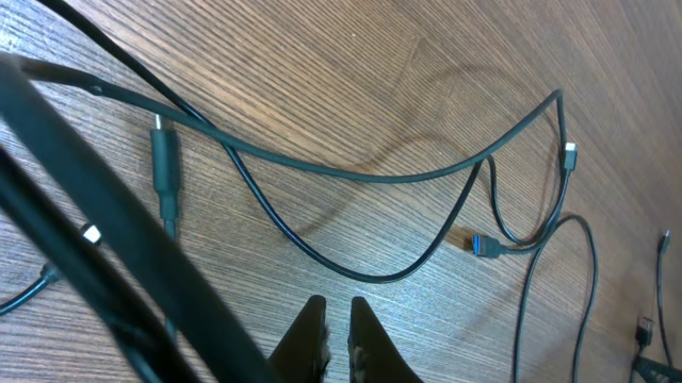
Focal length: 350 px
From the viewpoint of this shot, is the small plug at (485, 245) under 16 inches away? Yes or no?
yes

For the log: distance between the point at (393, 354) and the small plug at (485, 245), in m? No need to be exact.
about 0.20 meters

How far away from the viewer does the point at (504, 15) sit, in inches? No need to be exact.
about 9 inches

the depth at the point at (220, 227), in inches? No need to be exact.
about 6 inches

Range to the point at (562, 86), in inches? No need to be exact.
about 11 inches

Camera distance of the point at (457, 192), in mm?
about 228 millimeters

